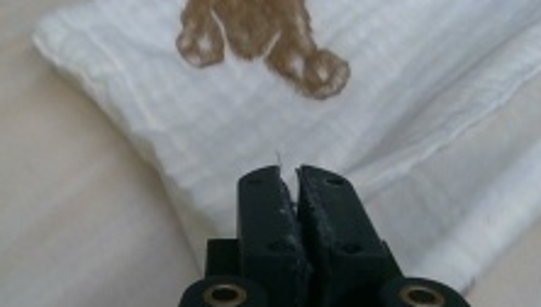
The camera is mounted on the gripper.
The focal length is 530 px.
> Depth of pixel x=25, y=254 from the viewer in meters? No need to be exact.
0.15 m
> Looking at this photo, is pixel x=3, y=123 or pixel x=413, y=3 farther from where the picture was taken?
Pixel x=413, y=3
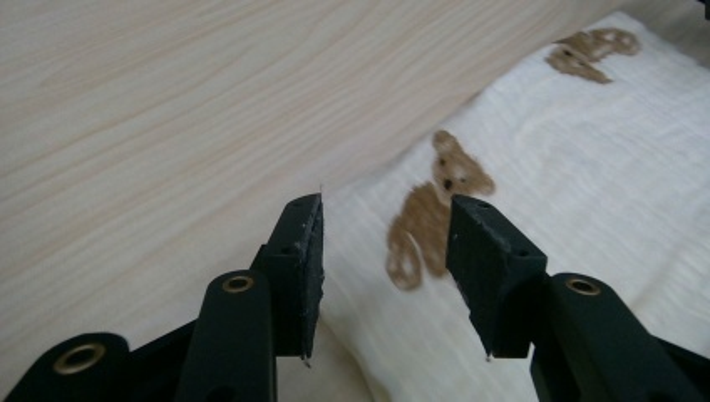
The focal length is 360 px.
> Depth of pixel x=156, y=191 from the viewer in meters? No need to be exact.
0.17 m
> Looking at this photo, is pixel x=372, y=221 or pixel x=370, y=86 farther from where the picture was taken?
Pixel x=370, y=86
